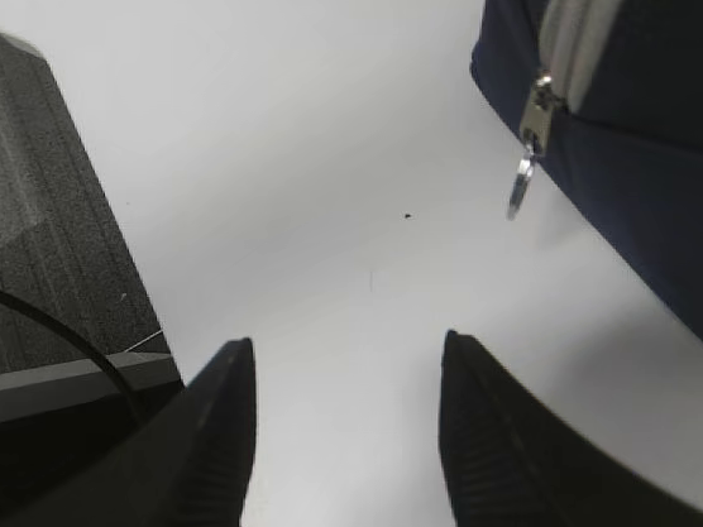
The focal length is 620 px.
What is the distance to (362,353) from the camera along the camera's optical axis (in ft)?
0.80

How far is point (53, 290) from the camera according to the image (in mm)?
1114

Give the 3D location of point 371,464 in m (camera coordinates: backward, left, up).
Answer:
(-0.230, -0.007, -0.074)

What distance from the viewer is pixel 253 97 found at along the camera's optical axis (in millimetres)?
291

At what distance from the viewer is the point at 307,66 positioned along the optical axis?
0.29 meters

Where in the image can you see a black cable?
(55, 322)

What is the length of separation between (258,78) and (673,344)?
209mm

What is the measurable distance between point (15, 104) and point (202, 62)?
1.16 metres

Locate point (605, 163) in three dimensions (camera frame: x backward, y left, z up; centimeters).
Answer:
(-17.2, -7.0, 2.8)

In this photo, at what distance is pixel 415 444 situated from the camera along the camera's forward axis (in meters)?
0.23

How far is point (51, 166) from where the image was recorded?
1197mm

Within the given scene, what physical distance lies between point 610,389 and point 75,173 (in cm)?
115.9

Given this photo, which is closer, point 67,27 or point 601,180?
point 601,180

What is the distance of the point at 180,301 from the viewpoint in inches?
10.49

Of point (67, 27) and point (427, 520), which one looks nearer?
point (427, 520)

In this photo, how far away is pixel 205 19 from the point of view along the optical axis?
31.1 cm

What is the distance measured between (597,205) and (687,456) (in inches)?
3.53
